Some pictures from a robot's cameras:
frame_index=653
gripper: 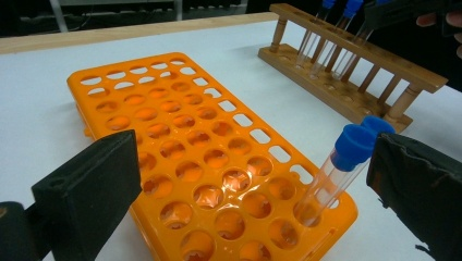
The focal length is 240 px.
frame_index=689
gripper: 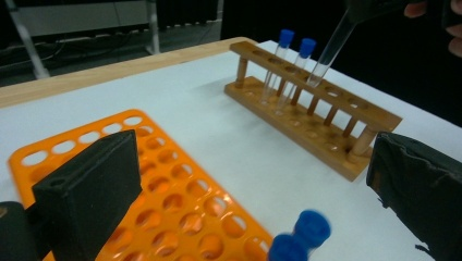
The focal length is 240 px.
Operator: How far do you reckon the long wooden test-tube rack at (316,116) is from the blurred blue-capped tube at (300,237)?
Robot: about 282 mm
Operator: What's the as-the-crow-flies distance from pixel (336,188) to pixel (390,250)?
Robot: about 77 mm
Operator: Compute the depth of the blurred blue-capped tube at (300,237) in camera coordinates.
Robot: about 108 mm
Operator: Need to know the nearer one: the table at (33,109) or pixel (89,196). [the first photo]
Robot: pixel (89,196)
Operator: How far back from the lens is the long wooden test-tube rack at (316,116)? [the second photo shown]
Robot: about 362 mm
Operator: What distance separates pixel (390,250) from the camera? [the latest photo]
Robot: about 229 mm
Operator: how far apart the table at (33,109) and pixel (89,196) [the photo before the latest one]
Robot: about 252 mm
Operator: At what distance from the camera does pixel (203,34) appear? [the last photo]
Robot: about 2350 mm
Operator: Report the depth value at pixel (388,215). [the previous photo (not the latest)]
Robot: about 216 mm
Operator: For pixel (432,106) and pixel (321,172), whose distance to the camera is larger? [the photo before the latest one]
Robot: pixel (432,106)
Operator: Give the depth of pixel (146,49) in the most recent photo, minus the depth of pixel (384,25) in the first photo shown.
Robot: 1648 mm
